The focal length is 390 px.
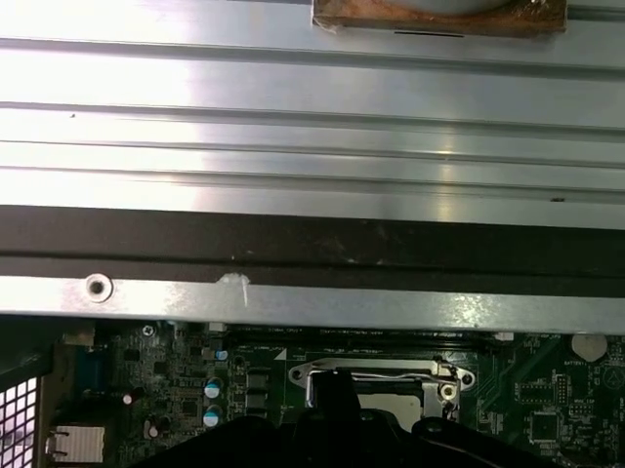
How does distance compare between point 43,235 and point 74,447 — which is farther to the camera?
point 74,447

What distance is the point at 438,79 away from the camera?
0.246 metres

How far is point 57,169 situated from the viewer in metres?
0.237

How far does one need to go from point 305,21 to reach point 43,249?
0.755 feet

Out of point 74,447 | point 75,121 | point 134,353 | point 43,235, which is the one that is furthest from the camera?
point 75,121

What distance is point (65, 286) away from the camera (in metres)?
0.064

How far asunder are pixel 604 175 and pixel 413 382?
189 millimetres

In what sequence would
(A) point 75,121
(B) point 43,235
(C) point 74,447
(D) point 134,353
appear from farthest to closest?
(A) point 75,121
(D) point 134,353
(C) point 74,447
(B) point 43,235

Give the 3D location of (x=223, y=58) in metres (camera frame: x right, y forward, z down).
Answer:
(-0.055, 0.242, -0.113)

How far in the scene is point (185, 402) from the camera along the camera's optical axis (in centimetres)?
20.9

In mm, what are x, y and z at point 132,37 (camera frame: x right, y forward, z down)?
(-111, 239, -125)

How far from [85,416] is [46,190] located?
136 millimetres

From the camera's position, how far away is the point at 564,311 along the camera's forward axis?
67mm

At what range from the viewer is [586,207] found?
0.253m

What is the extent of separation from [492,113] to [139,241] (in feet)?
0.812

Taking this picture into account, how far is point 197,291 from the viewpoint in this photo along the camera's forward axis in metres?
0.065

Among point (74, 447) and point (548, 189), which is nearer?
point (74, 447)

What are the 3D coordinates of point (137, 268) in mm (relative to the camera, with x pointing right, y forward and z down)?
(-29, 65, 5)

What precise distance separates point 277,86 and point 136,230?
0.664 ft

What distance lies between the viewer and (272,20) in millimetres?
242

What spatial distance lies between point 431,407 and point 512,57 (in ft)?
0.726

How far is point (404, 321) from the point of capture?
6.6cm

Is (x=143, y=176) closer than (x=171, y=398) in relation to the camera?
No
